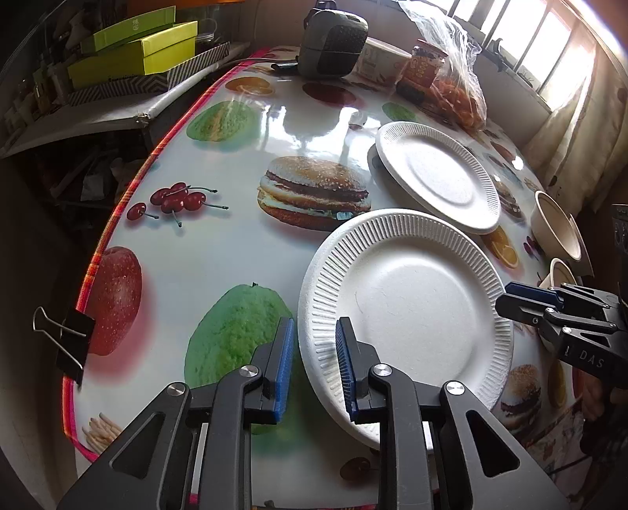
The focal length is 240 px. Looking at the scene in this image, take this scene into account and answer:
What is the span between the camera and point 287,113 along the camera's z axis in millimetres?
243

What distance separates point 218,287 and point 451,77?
1.857ft

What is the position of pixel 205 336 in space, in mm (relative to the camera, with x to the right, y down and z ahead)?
(-63, 43, 128)

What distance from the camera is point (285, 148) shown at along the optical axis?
0.211 m

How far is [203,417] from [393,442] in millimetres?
58

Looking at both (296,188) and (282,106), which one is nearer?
(296,188)

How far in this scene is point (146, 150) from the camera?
0.301 m

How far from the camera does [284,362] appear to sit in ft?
0.277

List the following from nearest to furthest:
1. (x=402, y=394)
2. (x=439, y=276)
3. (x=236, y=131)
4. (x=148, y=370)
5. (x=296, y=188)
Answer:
1. (x=402, y=394)
2. (x=148, y=370)
3. (x=439, y=276)
4. (x=296, y=188)
5. (x=236, y=131)

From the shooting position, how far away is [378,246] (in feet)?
0.530

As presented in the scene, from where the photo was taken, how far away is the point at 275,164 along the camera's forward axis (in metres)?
0.199

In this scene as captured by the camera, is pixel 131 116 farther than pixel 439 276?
Yes

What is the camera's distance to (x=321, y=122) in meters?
0.246

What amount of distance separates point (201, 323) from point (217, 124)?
20.5 cm

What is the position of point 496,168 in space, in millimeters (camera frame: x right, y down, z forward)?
(343, -178, 328)

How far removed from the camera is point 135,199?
15.7cm

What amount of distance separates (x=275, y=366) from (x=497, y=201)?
0.308 m
